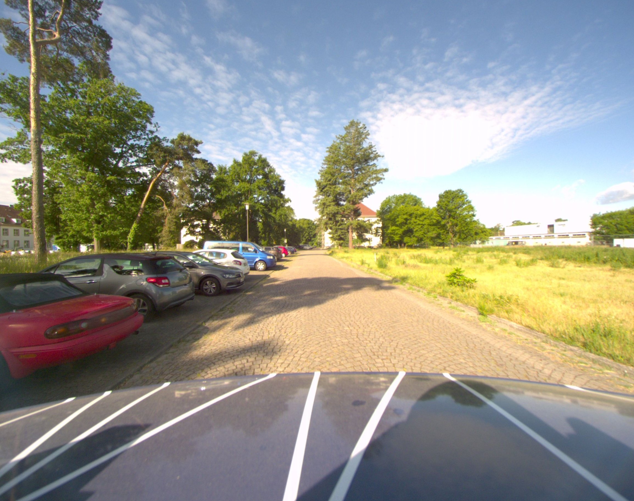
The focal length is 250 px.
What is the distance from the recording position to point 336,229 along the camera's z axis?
5687 cm

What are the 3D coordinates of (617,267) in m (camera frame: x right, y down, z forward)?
(13.64, 0.77, 11.31)

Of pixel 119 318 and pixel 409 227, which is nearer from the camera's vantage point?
pixel 119 318

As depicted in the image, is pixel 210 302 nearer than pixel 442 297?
No

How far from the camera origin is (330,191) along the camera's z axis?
183ft

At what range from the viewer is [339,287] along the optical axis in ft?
32.7

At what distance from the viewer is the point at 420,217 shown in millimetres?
57734

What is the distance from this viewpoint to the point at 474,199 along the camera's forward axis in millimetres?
45497

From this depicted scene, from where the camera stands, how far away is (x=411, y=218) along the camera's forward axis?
61.2 m

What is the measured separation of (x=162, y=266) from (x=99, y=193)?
3963cm

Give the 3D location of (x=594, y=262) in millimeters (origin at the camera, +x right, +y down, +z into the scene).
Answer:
(16404, 678, 14739)

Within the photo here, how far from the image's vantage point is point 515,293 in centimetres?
808

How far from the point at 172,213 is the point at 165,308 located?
129 feet

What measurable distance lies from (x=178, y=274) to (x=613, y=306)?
10.9 metres

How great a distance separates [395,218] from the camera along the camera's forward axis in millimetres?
62829

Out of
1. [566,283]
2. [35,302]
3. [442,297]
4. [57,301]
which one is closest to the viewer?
[35,302]

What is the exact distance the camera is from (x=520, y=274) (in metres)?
12.2

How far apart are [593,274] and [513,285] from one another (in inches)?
222

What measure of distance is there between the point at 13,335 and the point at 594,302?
11442 mm

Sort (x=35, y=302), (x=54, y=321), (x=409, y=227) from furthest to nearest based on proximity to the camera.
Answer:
(x=409, y=227), (x=35, y=302), (x=54, y=321)

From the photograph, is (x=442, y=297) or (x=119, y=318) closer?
(x=119, y=318)

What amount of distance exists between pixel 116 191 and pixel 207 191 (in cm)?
1502

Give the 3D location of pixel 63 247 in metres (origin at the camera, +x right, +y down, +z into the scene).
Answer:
(-53.17, -0.67, 52.96)
